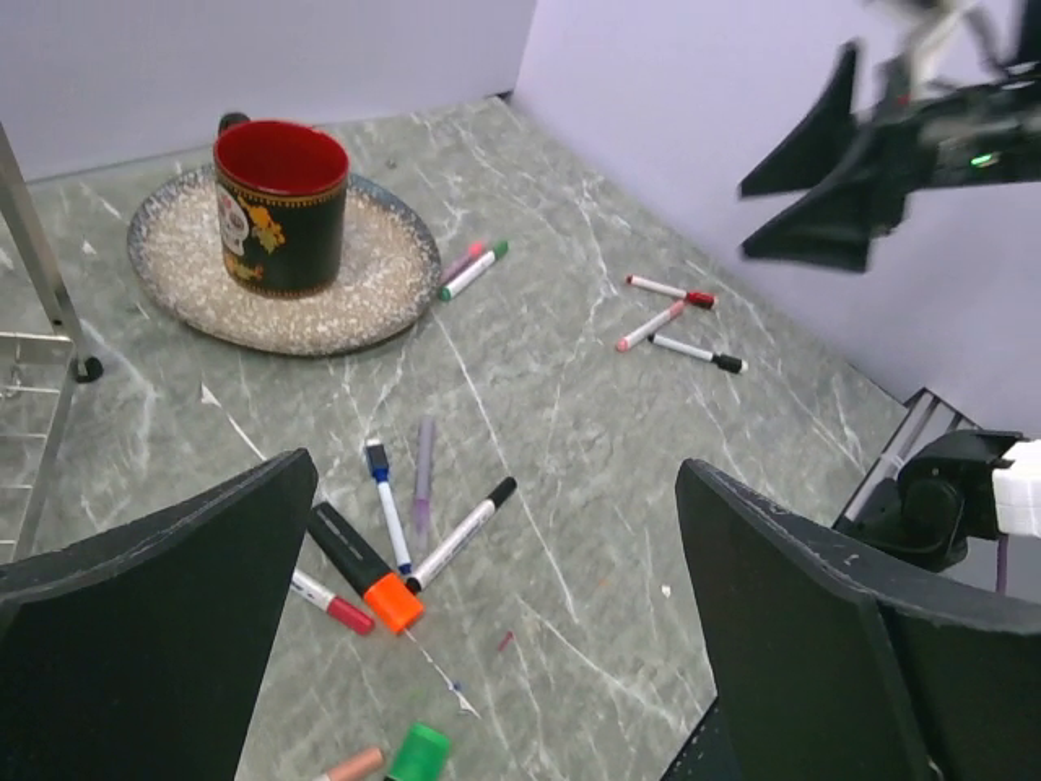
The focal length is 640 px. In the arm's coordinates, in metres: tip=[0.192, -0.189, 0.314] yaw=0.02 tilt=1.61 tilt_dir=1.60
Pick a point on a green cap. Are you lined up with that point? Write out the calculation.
Green cap: at (420, 757)
Where the gripper would land if lowered straight down: (369, 756)
Offset right in the image ≈ 0.029 m
Offset up in the image ≈ 0.000 m
Image right, in the arm's axes = (cos(yaw), sin(yaw)) = (cos(0.02), sin(0.02)) = (1.000, 0.020)
Image up, in the arm's axes = (-sin(yaw), cos(yaw)) = (-0.020, 1.000)
Move = offset right × image right + offset up × image up = 0.029 × (1.000, 0.020) + 0.000 × (-0.020, 1.000) = (0.029, 0.001) m
New position = tip + move = (0.192, -0.189) + (0.029, 0.001) = (0.221, -0.188) m
Length of the move = √(0.029² + 0.001²) = 0.029 m
Lined up (within 0.02 m)? 0.029 ≥ 0.02, so no
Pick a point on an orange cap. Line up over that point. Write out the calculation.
Orange cap: at (396, 606)
Where the gripper would land if lowered straight down: (369, 756)
Offset right in the image ≈ 0.003 m
Offset up in the image ≈ 0.086 m
Image right, in the arm's axes = (cos(yaw), sin(yaw)) = (cos(0.02), sin(0.02)) = (1.000, 0.020)
Image up, in the arm's axes = (-sin(yaw), cos(yaw)) = (-0.020, 1.000)
Move = offset right × image right + offset up × image up = 0.003 × (1.000, 0.020) + 0.086 × (-0.020, 1.000) = (0.001, 0.086) m
New position = tip + move = (0.192, -0.189) + (0.001, 0.086) = (0.193, -0.103) m
Length of the move = √(0.001² + 0.086²) = 0.086 m
Already lined up (within 0.02 m)? 0.086 ≥ 0.02, so no
